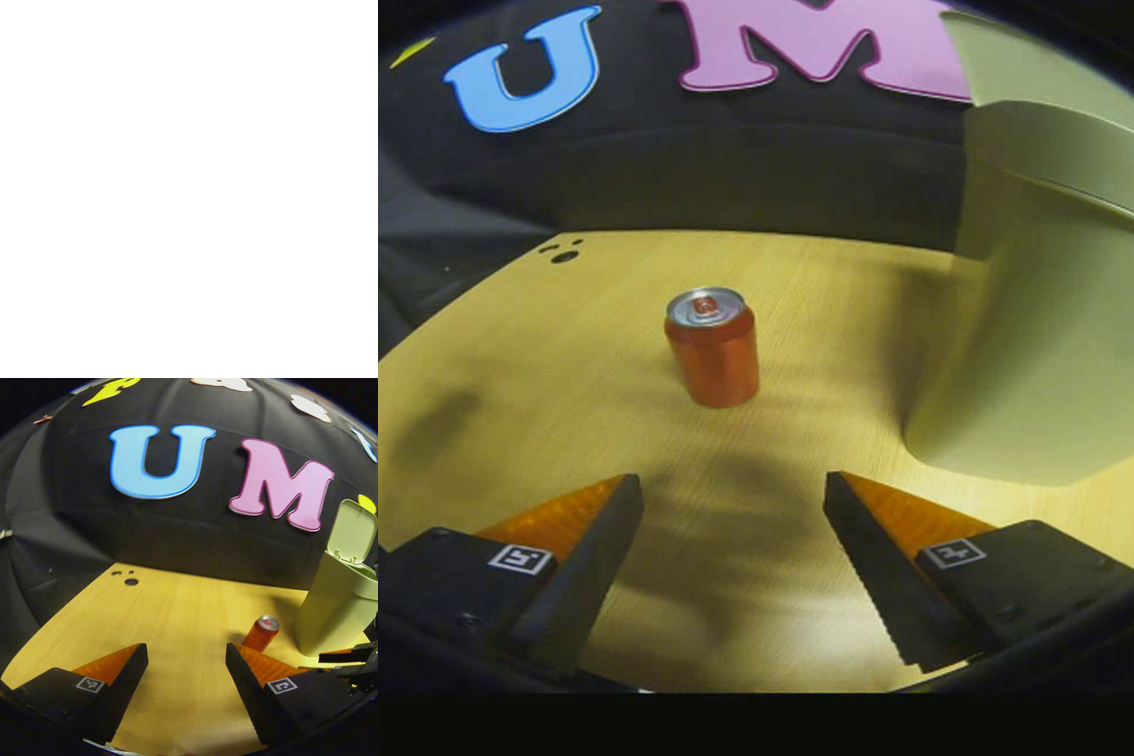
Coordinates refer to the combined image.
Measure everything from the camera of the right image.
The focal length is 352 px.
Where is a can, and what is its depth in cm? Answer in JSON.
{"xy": [712, 349], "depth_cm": 24.3}
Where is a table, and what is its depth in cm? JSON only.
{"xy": [542, 340], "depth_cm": 38.8}
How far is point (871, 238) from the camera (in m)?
0.499
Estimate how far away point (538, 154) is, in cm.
44.0
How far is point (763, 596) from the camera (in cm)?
17.8
